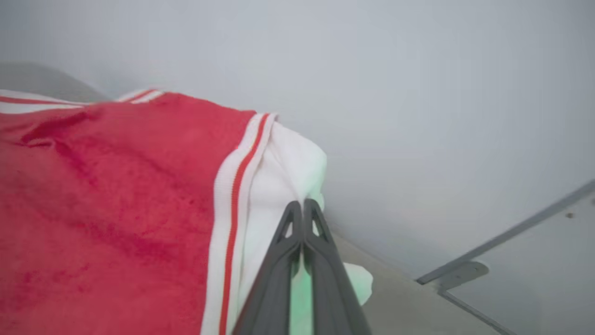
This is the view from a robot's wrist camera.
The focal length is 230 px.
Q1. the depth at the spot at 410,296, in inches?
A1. Estimated at 11.6 inches.

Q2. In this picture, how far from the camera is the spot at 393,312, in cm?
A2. It's about 27.6 centimeters away.

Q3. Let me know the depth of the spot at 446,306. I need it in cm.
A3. Its depth is about 29.5 centimeters.

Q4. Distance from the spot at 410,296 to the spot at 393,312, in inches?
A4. Close to 1.4 inches.

